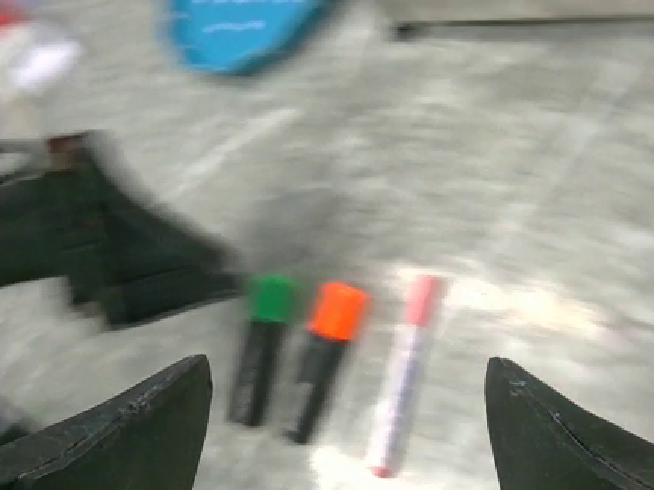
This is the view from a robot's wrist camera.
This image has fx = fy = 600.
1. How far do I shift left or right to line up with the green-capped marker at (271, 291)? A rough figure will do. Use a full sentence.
The off-center distance of the green-capped marker at (271, 291) from the gripper centerline is 6 centimetres to the left.
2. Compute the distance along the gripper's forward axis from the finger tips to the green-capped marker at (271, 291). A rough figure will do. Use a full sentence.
The forward distance from the fingertips along the gripper's pointing direction to the green-capped marker at (271, 291) is 18 centimetres.
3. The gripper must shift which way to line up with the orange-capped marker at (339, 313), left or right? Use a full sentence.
From the hand's current position, the orange-capped marker at (339, 313) is to the left.
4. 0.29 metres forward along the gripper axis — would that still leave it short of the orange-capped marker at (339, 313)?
no
